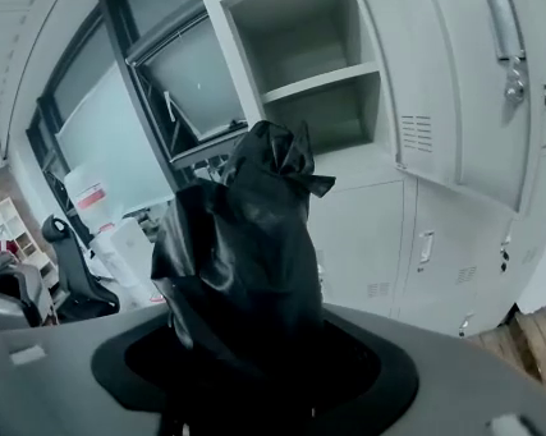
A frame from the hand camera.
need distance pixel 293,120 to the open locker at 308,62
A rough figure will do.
Roughly 23 centimetres.
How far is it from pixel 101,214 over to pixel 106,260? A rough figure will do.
Somewhere around 35 centimetres.
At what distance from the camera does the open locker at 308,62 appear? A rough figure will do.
I'd estimate 59 centimetres.
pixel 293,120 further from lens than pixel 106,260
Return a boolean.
false
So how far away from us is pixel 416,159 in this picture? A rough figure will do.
Depth: 30 centimetres.
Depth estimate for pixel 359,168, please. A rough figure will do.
41 centimetres or so.
